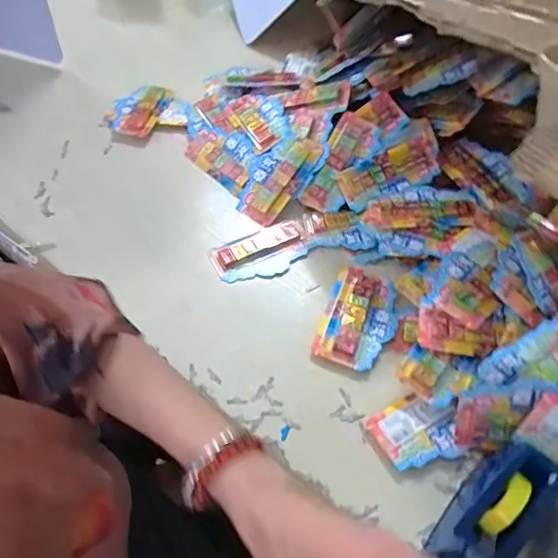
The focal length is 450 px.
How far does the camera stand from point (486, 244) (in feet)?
1.96

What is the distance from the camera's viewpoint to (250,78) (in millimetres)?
846

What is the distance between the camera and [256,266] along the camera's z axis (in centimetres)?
62.4

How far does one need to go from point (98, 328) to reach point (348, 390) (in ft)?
1.03

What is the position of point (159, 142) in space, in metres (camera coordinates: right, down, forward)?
(-0.202, -0.228, 0.768)

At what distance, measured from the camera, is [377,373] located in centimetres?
54.0

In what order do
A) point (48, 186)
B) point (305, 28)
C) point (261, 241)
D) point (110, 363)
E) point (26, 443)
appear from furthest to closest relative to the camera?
point (305, 28), point (48, 186), point (261, 241), point (110, 363), point (26, 443)

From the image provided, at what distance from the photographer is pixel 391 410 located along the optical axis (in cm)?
51.1

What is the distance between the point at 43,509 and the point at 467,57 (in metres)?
0.69

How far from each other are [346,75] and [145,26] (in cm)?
64.5

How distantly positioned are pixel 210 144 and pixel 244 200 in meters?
0.12

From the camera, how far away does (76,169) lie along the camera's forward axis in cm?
73.6

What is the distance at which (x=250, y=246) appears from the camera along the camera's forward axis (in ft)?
2.10

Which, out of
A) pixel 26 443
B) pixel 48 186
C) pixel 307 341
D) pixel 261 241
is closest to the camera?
pixel 26 443

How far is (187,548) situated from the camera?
557 millimetres

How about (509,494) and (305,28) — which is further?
(305,28)

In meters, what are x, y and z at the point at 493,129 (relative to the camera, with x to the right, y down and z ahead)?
(0.299, -0.208, 0.668)

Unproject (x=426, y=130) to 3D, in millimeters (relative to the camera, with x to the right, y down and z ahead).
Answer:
(215, -215, 691)

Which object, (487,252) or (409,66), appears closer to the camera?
(487,252)

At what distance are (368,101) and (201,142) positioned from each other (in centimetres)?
26.9

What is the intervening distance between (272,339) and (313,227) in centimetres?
19.2

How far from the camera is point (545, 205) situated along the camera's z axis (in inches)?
23.78

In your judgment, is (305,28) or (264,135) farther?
(305,28)
